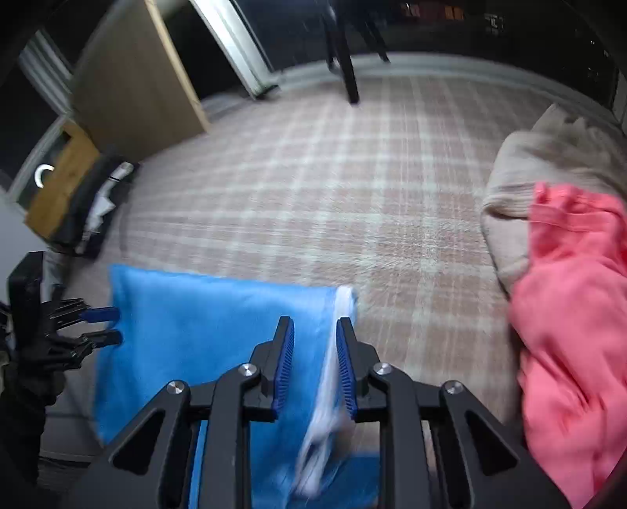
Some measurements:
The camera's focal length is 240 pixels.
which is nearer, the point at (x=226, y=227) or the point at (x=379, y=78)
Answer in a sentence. Looking at the point at (x=226, y=227) and the point at (x=379, y=78), what sits nearer the lens is the point at (x=226, y=227).
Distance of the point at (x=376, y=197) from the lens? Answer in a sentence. The range from the camera to the point at (x=376, y=197) is 20.5 centimetres.
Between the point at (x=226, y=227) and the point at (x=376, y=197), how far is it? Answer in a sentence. Measured in 3D, the distance from the point at (x=376, y=197) to the point at (x=226, y=227) is 16.2 centimetres.
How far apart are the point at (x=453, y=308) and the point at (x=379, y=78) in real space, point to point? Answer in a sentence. The direct distance between the point at (x=453, y=308) and the point at (x=379, y=78) works out to 38.1 centimetres.
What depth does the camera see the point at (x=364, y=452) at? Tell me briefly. The depth at the point at (x=364, y=452) is 12.2 centimetres.
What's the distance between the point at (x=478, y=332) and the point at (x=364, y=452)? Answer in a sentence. distance from the point at (x=478, y=332) to the point at (x=364, y=452) is roughly 11.1 centimetres
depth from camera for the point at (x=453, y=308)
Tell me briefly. The point at (x=453, y=308) sits 14.6 centimetres from the camera.
